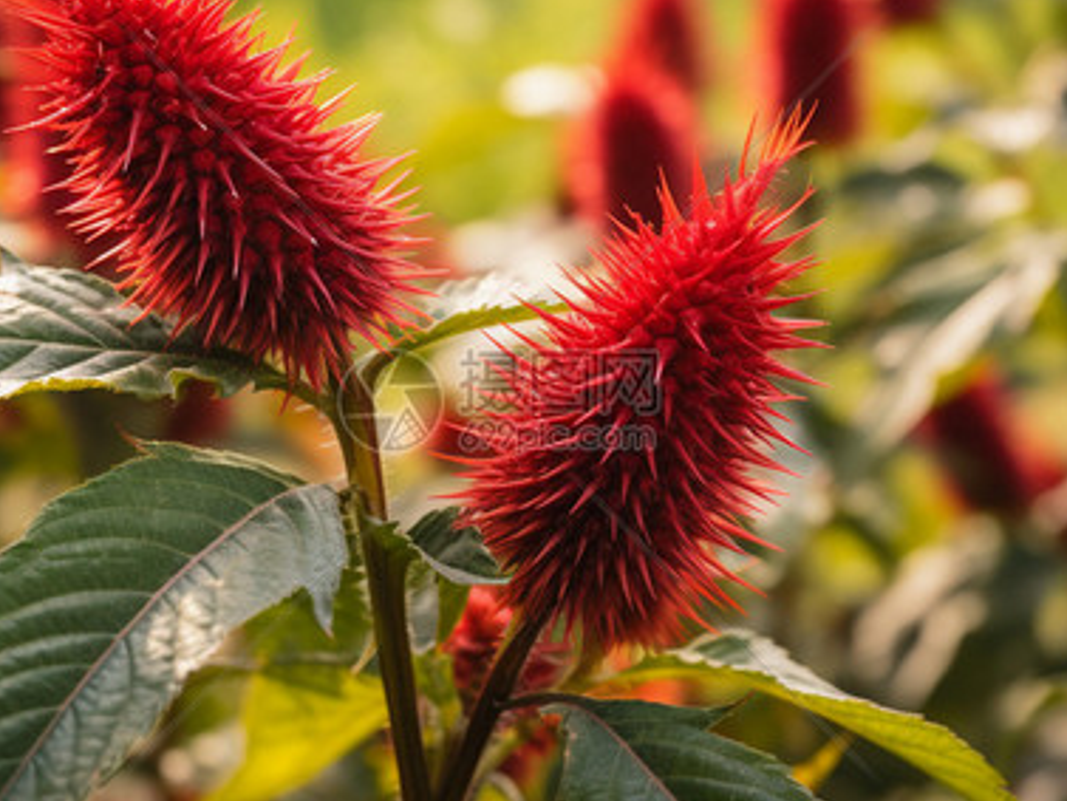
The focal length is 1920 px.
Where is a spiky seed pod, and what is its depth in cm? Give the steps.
Location: (643, 420)
Endpoints: (558, 612), (791, 125)
Apparent size = √((791 − 558)² + (612 − 125)²) = 540 px
Actual size ≈ 7.0 cm
Distance = focal length × actual size ÷ apparent size = 1920 × 7.0 ÷ 540 = 24.9 cm
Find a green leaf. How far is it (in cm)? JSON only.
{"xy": [867, 723], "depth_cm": 25.4}
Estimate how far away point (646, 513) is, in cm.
25.2
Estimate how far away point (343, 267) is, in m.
0.255
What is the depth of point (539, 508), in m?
0.253
